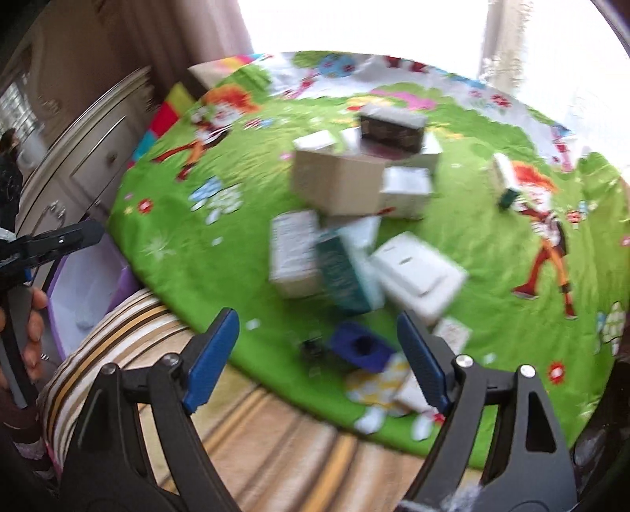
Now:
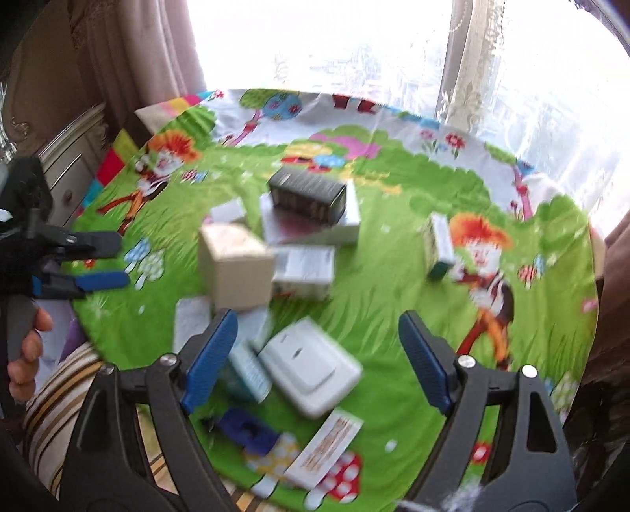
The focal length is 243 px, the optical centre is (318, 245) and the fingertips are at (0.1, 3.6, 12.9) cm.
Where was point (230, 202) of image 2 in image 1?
[315, 134]
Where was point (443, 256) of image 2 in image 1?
[511, 186]
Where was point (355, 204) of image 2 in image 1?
[433, 139]
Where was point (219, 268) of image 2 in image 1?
[341, 168]
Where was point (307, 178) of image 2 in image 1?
[394, 111]
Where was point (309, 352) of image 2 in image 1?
[415, 259]
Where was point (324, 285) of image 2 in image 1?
[422, 199]
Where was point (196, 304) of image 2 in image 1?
[297, 218]
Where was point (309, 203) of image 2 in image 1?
[399, 131]
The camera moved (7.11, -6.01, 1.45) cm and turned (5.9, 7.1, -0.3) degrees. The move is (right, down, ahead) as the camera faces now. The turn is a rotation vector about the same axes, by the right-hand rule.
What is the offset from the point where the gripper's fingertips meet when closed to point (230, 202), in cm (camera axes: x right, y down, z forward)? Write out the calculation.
In image 1: (315, 134)
Lens distortion: too large to triangulate
Depth ≈ 28.9 cm
Right of the camera ≈ -11.2 cm
Down from the camera ≈ -5.4 cm
Offset = (right, down, depth) - fingertips = (-11.2, -5.4, 28.9) - (0.1, 3.6, 12.9) = (-11.3, -9.0, 16.0) cm
Between the fingers? no
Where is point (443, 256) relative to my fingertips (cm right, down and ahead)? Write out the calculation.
In image 1: (511, 186)
Lens distortion: too large to triangulate
Depth ≈ 24.2 cm
Right of the camera ≈ 13.7 cm
Down from the camera ≈ 1.3 cm
Offset = (right, down, depth) - fingertips = (13.7, 1.3, 24.2) - (0.1, 3.6, 12.9) = (13.6, -2.3, 11.3) cm
Between the fingers? no
